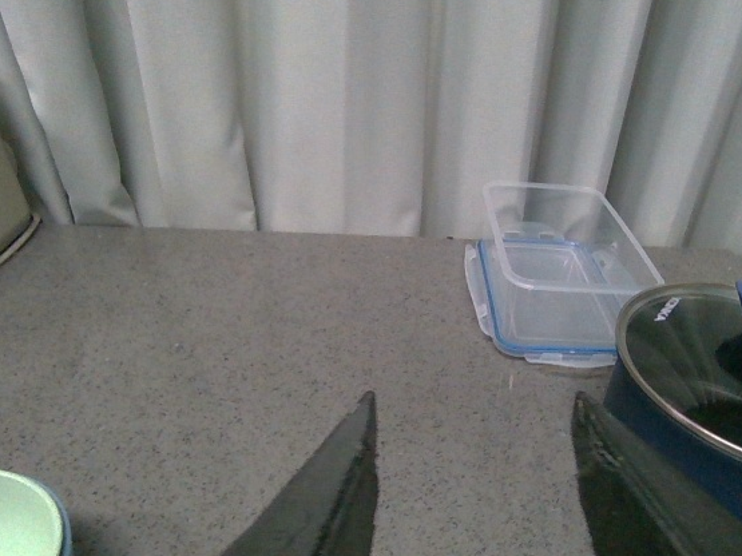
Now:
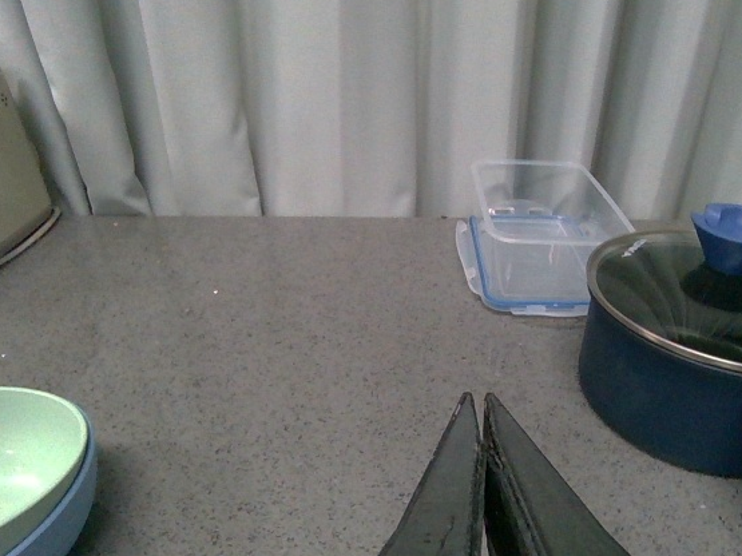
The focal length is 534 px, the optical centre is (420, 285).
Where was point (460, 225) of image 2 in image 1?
[469, 250]
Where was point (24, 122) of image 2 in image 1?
[0, 125]
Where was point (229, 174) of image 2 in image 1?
[222, 186]
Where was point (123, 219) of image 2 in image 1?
[108, 230]
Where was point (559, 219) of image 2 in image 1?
[572, 246]
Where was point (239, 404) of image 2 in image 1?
[234, 466]
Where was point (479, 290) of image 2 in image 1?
[490, 331]
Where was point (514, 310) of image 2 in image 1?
[528, 357]
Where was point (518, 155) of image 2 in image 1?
[530, 176]
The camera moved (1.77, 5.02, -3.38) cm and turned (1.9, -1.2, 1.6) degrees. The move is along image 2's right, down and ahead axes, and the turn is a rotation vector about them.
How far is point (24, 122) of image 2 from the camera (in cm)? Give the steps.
Same point in image 1: (0, 125)
Lens distortion: small
Without the rotation = (0, 125) rotated by (-1.9, 1.2, -1.6) degrees = (17, 158)
Shift in y = 158 − 122 = 36 px
Pixels from centre = 158 − 285 = -127 px
Depth = (focal length × move down − pixels from centre × move ahead) ÷ shift = (534 × 5.02 − (-127) × (-3.38)) ÷ 36 = (2680.68 − 429.26) ÷ 36 = 2251.42 ÷ 36 = 62.5 cm
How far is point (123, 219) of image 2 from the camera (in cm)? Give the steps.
Same point in image 1: (108, 230)
Lens distortion: small
Without the rotation = (108, 230) rotated by (-1.9, 1.2, -1.6) degrees = (122, 257)
Shift in y = 257 − 219 = 38 px
Pixels from centre = 257 − 285 = -28 px
Depth = (focal length × move down − pixels from centre × move ahead) ÷ shift = (534 × 5.02 − (-28) × (-3.38)) ÷ 38 = (2680.68 − 94.64) ÷ 38 = 2586.04 ÷ 38 = 68.1 cm
